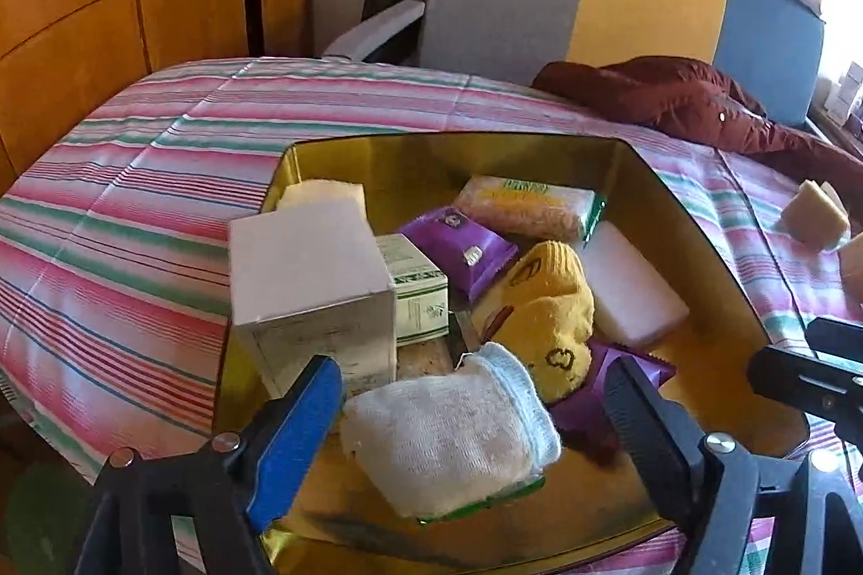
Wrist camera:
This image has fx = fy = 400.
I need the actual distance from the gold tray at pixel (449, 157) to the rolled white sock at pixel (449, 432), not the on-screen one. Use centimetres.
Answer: 21.9 cm
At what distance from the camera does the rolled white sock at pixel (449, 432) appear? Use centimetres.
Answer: 12.6 cm
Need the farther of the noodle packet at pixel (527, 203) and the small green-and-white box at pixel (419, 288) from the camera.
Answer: the noodle packet
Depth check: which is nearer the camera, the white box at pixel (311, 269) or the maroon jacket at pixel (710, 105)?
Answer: the white box
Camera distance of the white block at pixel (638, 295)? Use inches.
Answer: 9.2 in
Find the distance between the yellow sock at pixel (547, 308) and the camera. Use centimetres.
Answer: 17.9 cm
